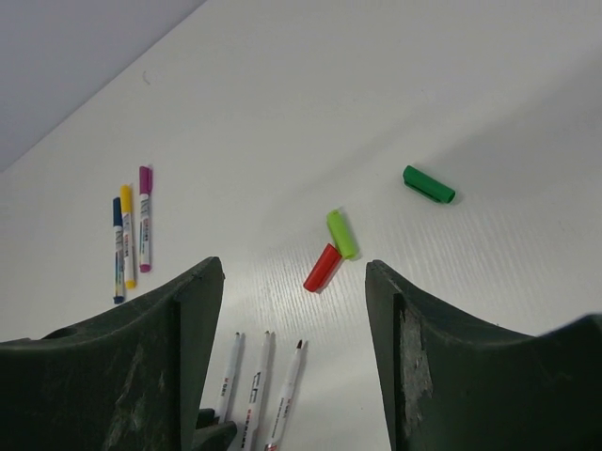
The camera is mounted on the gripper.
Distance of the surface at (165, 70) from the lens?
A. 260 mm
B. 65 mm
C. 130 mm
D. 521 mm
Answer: D
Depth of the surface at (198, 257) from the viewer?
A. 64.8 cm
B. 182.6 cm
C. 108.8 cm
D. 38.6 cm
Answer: D
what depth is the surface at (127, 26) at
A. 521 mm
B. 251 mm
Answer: A
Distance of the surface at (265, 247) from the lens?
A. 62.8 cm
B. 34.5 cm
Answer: B
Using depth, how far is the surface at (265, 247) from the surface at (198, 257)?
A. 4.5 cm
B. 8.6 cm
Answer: B
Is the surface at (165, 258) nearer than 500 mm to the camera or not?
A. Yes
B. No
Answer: A
